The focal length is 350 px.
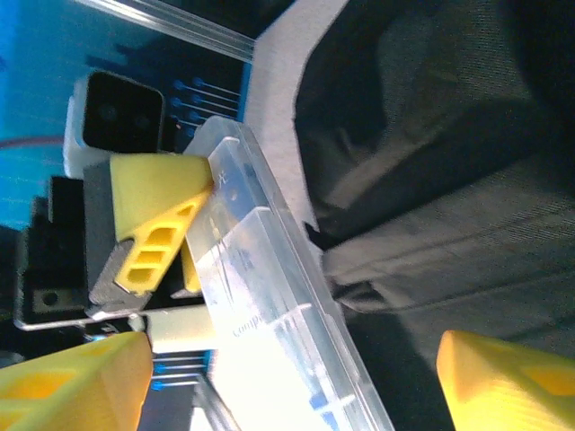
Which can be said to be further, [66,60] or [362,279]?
[66,60]

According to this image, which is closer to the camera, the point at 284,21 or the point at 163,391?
the point at 284,21

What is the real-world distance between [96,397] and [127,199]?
0.226ft

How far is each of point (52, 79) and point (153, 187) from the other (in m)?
0.663

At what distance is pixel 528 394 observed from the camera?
60 mm

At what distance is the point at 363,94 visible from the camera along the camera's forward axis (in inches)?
9.50

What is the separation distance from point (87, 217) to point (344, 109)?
18.7 cm

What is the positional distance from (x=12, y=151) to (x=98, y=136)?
0.565 metres

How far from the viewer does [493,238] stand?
0.162 metres

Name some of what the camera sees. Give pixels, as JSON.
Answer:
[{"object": "clear case", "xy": [260, 269]}]

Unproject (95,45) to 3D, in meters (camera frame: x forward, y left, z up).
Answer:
(0.645, 0.358, 0.322)

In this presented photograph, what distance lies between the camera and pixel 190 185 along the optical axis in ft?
0.407

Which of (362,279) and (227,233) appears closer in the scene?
(227,233)

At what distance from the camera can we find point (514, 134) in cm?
15.5

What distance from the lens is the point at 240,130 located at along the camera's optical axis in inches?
5.06

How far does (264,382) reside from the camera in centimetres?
10.9

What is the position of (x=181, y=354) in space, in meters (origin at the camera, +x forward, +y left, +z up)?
(0.732, 0.226, -0.283)

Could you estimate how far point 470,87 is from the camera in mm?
173
